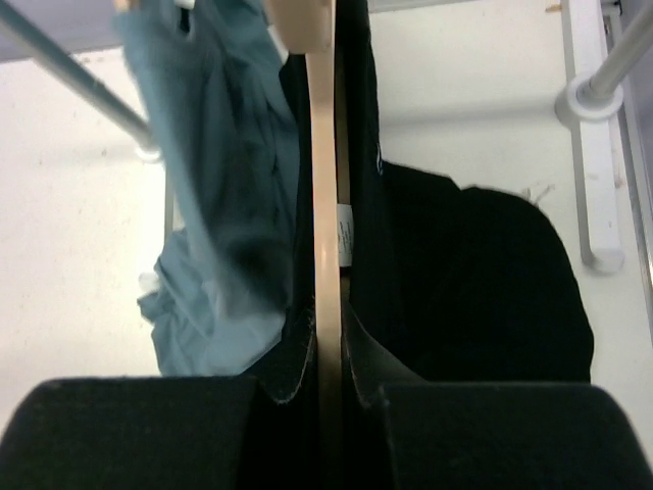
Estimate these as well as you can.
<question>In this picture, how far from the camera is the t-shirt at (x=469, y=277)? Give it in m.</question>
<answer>About 0.411m</answer>
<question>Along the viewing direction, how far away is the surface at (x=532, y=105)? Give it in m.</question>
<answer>About 0.455m</answer>
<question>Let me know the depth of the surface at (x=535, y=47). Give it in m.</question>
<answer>About 0.468m</answer>
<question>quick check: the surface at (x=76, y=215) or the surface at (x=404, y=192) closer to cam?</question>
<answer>The surface at (x=404, y=192)</answer>
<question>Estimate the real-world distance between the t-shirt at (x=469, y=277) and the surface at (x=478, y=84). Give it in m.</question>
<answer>About 0.233m</answer>
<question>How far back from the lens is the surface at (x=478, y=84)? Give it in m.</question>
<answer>About 0.470m</answer>
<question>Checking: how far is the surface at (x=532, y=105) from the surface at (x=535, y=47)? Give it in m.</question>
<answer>About 0.075m</answer>
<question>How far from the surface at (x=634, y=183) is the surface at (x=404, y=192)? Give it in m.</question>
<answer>About 0.250m</answer>
